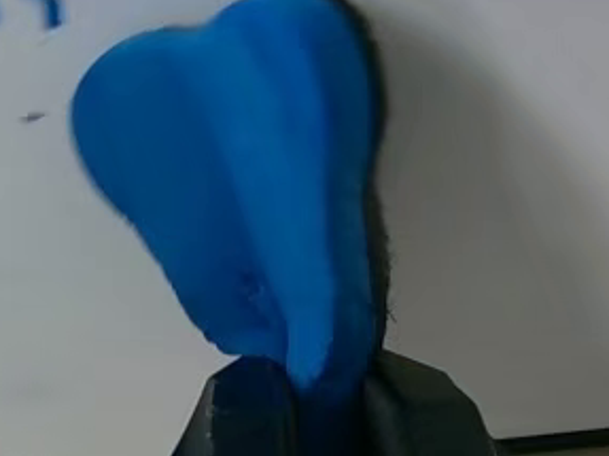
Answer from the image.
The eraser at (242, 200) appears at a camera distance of 92 mm.
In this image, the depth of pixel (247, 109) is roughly 91 mm.
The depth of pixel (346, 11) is 97 mm.
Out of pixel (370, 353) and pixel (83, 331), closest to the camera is pixel (370, 353).
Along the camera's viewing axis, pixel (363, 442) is 84 mm out.
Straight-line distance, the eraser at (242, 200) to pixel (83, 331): 50 mm.
